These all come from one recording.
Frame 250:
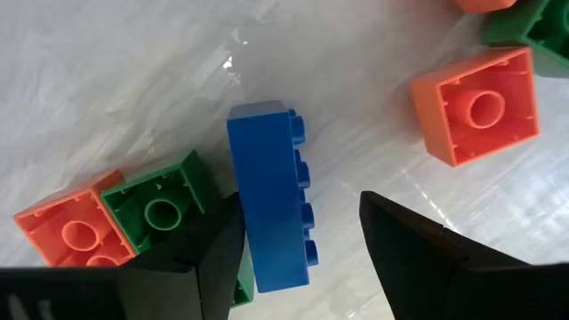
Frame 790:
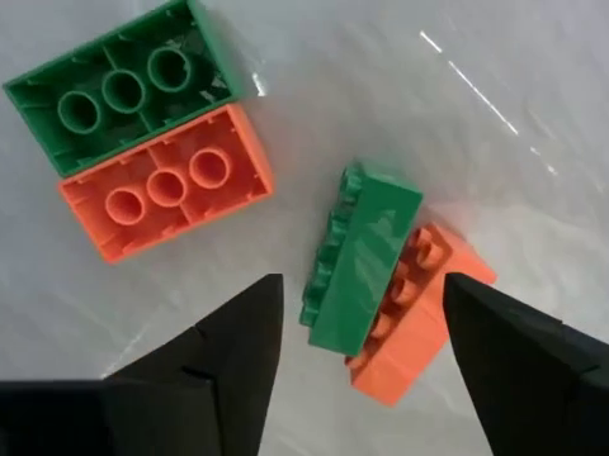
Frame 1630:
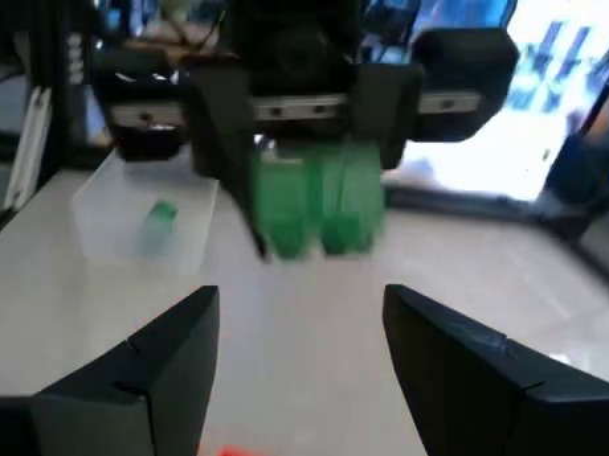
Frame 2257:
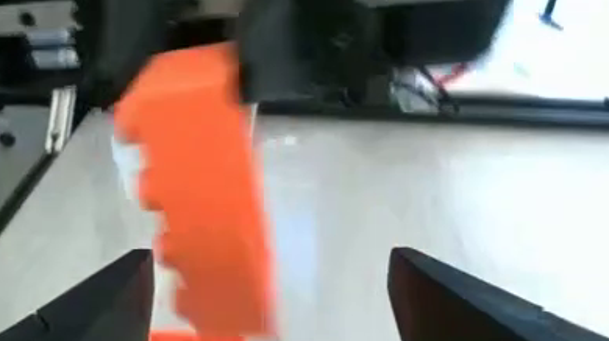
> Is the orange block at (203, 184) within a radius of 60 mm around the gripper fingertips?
Yes
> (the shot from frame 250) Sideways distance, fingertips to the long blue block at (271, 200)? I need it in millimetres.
14 mm to the left
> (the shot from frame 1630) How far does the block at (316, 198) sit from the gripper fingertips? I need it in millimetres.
41 mm
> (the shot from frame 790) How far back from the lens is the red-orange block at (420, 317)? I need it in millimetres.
140 mm
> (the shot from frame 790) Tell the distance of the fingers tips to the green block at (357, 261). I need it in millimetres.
24 mm
